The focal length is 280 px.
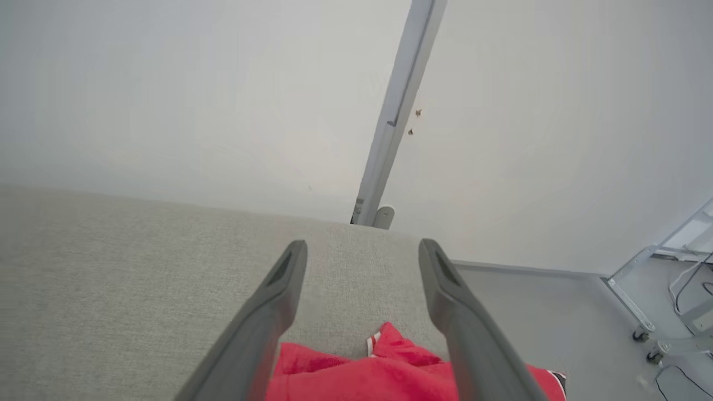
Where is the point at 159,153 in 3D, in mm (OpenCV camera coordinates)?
(-330, -77, 454)

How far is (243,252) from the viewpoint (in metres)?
0.336

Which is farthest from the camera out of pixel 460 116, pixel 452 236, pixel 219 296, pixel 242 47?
pixel 452 236

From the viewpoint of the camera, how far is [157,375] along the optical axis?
0.689 feet

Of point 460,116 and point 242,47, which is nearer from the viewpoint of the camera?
point 242,47

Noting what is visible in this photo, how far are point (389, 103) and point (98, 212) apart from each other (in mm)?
467

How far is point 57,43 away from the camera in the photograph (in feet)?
1.101

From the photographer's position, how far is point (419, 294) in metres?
0.364

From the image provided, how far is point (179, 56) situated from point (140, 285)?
0.307m

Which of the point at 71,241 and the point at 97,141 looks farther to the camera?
the point at 97,141

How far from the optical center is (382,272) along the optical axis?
0.380 metres

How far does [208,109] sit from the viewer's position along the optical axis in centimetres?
43.0

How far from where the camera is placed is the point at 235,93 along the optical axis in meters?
0.423

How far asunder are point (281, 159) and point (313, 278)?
0.254m

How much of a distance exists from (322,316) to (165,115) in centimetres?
38.8

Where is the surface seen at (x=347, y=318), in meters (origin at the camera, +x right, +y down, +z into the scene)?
(-0.009, 0.130, 0.301)

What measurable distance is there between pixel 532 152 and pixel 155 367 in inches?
29.63

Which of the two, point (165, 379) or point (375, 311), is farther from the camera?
point (375, 311)

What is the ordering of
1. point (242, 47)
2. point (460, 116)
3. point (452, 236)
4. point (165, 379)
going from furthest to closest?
point (452, 236) > point (460, 116) > point (242, 47) > point (165, 379)

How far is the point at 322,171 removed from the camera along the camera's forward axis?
0.535m

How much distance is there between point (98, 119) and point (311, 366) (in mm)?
477

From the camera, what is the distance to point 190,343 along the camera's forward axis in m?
0.235

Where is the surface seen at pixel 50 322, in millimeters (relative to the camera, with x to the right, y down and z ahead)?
(-257, 103, 217)
